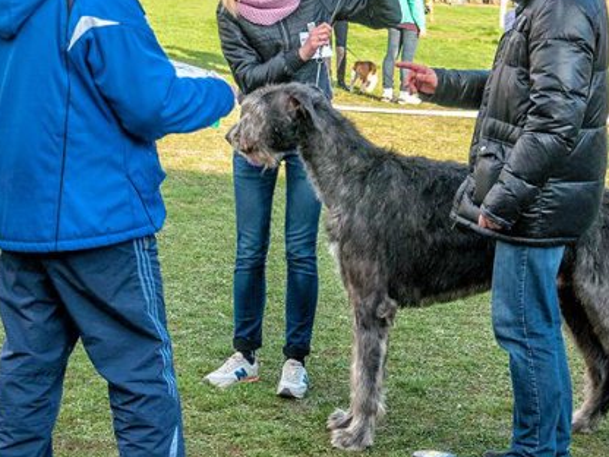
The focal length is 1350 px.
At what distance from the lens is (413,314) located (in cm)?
858

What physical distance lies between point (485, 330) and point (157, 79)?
4314 millimetres

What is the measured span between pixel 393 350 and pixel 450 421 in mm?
1234

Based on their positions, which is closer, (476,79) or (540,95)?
(540,95)

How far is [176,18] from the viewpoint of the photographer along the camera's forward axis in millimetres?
30054

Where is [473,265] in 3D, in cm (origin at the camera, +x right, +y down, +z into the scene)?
(77, 17, 614)

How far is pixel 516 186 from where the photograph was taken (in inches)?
200

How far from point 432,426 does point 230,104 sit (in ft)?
7.74

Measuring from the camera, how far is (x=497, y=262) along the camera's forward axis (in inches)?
214

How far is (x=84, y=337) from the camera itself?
185 inches

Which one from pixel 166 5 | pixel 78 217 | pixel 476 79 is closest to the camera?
pixel 78 217

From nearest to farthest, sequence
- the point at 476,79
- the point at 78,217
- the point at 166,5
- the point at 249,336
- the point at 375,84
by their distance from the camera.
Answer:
the point at 78,217
the point at 476,79
the point at 249,336
the point at 375,84
the point at 166,5

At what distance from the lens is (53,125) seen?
14.7ft

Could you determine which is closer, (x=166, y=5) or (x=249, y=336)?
(x=249, y=336)

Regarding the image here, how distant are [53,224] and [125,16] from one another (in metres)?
0.73

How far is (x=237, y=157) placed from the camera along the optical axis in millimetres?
6592

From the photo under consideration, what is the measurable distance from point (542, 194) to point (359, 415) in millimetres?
1539

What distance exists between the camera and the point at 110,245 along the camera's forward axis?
14.9ft

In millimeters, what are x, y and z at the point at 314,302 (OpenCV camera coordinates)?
(49, 372, 6832)

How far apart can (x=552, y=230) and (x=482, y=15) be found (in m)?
34.6

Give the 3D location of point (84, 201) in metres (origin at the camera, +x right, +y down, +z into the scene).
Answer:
(-0.73, -0.09, 4.50)

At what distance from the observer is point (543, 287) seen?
17.5ft

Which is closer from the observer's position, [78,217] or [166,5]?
[78,217]
